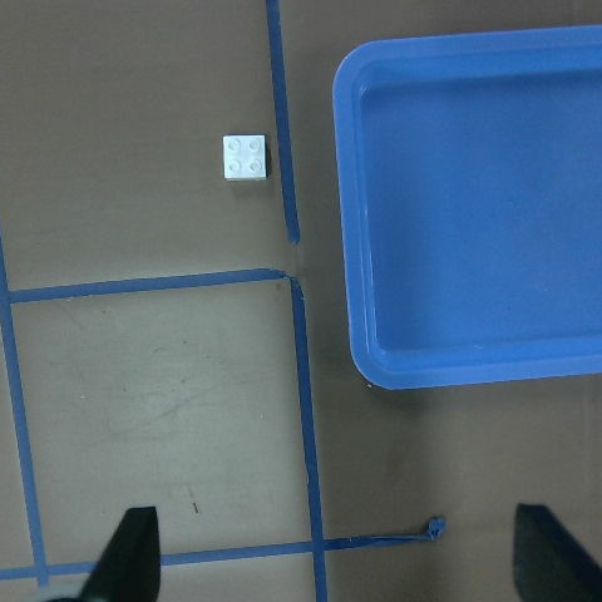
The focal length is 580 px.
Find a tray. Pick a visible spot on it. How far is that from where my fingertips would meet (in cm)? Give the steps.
Where the fingertips would meet: pixel (339, 512), depth: about 16.0 cm
Tray: pixel (514, 168), depth: about 47.4 cm
Ahead = object depth - fingertip depth = 47.4 - 16.0 = 31.4 cm
Right of the fingertips: about 16.7 cm
Down from the fingertips: about -16.7 cm
Straight-line distance = sqrt(ahead^2 + right^2 + down^2) = sqrt(31.4^2 + 16.7^2 + (-16.7)^2) = 39.3 cm
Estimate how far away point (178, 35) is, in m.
0.459
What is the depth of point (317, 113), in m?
0.467
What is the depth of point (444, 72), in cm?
45.9
